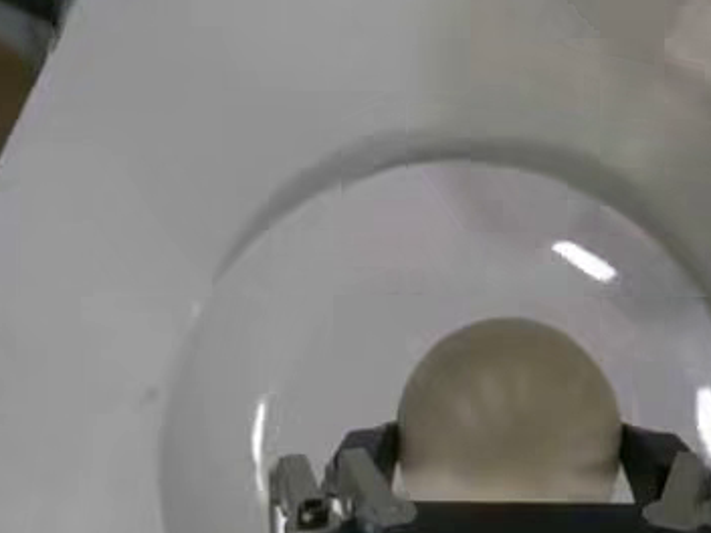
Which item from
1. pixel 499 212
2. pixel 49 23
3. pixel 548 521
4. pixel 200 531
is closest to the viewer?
pixel 548 521

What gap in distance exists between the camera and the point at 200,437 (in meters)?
0.38

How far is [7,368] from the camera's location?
412 millimetres

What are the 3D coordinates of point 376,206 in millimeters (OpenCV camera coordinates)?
(13, -32, 360)

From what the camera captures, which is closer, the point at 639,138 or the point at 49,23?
the point at 639,138

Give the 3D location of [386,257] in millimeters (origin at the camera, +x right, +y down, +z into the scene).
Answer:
(19, -5, 370)

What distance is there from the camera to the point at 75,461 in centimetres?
40.8

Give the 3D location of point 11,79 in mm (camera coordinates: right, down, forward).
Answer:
(-466, -257, 1019)

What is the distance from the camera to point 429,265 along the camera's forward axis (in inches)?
14.49

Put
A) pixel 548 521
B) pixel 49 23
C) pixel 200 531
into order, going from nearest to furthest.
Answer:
pixel 548 521 < pixel 200 531 < pixel 49 23

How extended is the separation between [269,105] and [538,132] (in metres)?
0.15

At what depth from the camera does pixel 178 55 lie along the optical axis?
0.39m

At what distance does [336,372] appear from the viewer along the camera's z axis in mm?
381

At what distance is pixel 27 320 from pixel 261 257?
0.14 metres

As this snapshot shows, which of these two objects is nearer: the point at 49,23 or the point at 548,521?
the point at 548,521

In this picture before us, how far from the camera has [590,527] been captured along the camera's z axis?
147 mm

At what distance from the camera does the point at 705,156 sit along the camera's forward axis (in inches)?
13.82

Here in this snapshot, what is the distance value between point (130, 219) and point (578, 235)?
0.819ft

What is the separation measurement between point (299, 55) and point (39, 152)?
154 millimetres

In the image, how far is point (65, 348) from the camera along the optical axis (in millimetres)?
407

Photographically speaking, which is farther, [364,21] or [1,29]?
[1,29]

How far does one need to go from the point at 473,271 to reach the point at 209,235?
0.493ft

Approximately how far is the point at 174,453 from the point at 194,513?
0.121ft
